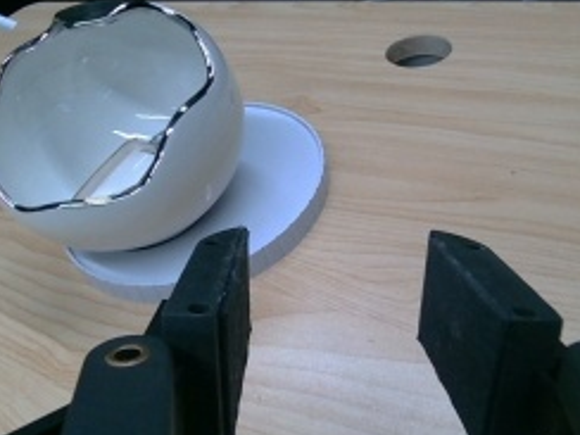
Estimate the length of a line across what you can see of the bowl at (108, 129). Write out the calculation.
Actual span ≈ 13.4 cm
Opposite edges: (35, 38), (193, 222)
Span in pixels = √((193 − 35)² + (222 − 38)²) = 243 px
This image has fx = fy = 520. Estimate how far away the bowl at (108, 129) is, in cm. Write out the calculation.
Distance = focal length × actual span / span in pixels = 520 × 13.4 / 243 = 28.7 cm
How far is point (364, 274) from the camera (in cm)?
26.2
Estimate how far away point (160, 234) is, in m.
0.26
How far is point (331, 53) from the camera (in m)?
0.42
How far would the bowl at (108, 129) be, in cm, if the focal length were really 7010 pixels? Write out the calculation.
Distance = focal length × actual span / span in pixels = 7010 × 13.4 / 243 = 386.6 cm
